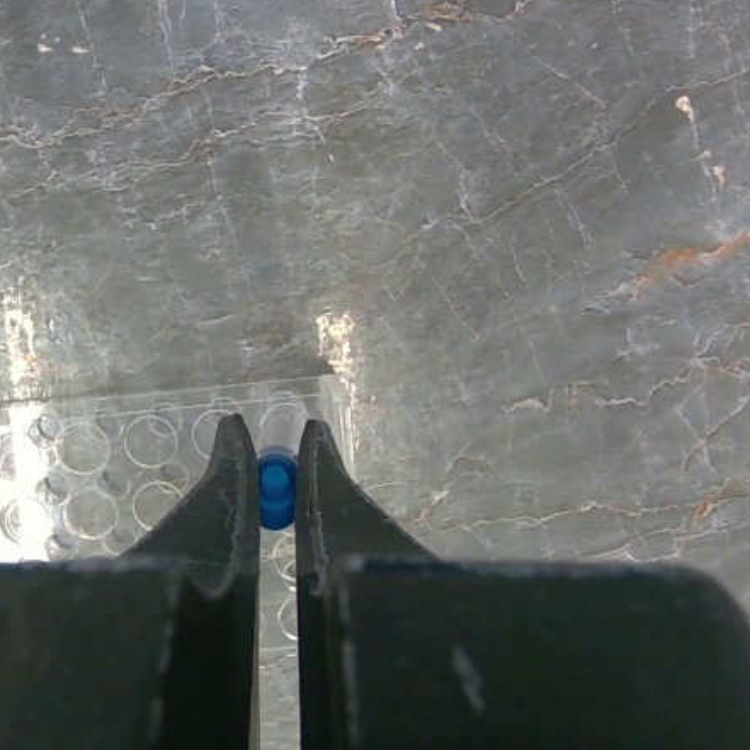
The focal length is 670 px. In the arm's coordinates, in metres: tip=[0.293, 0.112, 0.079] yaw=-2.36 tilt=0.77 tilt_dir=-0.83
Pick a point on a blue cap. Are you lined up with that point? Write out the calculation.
Blue cap: at (279, 465)
Going straight down, the gripper lands at: (277, 387)
Gap right in the picture ≈ -0.001 m
Gap up in the picture ≈ 0.003 m
Picture right, in the arm's axes = (cos(yaw), sin(yaw)) = (cos(-2.36), sin(-2.36)) = (-0.710, -0.704)
Picture up, in the arm's axes = (-sin(yaw), cos(yaw)) = (0.704, -0.710)
Move = gap right × picture right + gap up × picture up = -0.001 × (-0.710, -0.704) + 0.003 × (0.704, -0.710) = (0.003, -0.001) m
Target = tip + move = (0.293, 0.112) + (0.003, -0.001) = (0.296, 0.111) m
Distance to move = √(0.003² + (-0.001)²) = 0.003 m
Lined up (within 0.02 m)? 0.003 < 0.02, so yes
